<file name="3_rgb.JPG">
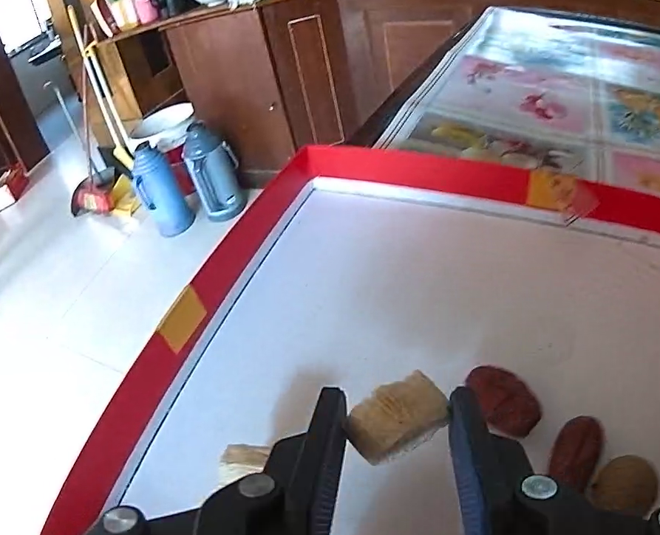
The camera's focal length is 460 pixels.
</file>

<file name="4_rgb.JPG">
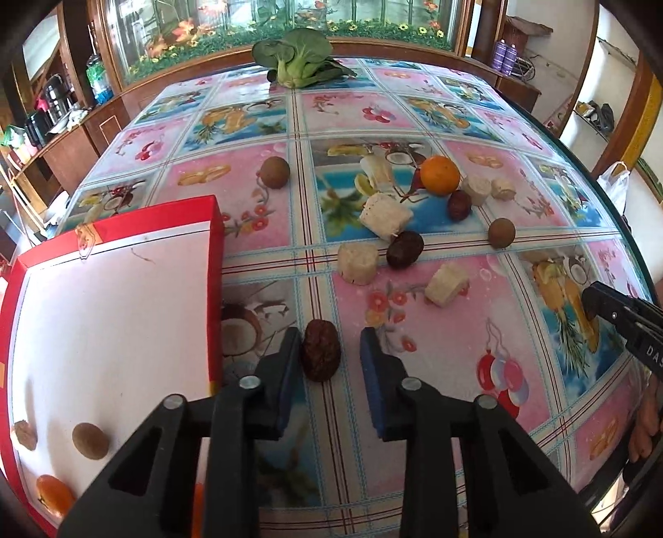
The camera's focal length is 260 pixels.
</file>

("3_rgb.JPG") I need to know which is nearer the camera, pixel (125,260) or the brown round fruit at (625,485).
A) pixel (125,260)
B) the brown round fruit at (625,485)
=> B
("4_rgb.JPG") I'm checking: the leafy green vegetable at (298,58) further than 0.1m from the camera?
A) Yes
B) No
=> A
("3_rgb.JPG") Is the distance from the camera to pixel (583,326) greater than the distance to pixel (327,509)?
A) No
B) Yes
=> B
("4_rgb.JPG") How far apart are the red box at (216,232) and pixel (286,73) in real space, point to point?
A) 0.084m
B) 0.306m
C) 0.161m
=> B
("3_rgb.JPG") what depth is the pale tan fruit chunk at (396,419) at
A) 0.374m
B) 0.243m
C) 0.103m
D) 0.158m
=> C
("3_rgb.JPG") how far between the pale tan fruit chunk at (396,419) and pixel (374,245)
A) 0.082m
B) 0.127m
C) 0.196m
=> B
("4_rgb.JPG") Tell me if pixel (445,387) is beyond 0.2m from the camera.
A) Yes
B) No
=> B
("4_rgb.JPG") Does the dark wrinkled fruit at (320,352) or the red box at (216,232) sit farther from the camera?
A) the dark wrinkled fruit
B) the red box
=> B
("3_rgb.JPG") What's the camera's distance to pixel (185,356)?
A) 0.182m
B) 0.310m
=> A
